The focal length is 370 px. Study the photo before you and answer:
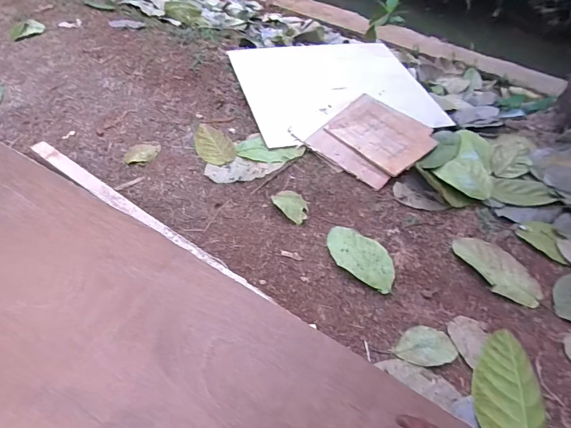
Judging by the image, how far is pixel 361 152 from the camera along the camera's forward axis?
1.025 m

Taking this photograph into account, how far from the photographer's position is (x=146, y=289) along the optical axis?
2.045ft

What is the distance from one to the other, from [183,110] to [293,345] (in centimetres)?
80.7

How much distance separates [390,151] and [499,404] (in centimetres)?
63.6

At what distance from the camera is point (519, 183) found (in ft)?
3.463

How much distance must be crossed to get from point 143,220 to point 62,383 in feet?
1.080

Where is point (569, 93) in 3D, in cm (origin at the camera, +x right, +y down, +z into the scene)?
(82.2, -35.2, 116.2)

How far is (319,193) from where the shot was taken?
0.942 metres

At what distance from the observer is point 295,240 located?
2.750ft

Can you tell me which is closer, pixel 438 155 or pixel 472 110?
pixel 438 155

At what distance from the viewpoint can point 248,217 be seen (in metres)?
0.869

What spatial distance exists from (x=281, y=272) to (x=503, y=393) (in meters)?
0.428

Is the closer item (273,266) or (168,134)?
(273,266)

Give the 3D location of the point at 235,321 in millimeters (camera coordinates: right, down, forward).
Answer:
(-85, 180, 615)

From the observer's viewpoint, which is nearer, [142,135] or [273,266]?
[273,266]

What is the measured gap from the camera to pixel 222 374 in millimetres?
557

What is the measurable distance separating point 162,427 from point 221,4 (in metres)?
2.717

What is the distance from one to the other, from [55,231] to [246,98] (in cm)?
69.2

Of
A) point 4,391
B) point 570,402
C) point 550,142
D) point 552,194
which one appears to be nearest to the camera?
point 4,391

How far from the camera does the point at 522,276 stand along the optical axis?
0.845m

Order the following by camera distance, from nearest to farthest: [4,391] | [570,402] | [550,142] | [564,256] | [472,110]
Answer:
[4,391], [570,402], [564,256], [550,142], [472,110]

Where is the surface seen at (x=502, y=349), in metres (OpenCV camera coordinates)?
(0.383, 0.241, 0.698)

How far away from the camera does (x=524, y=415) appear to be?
0.615 metres
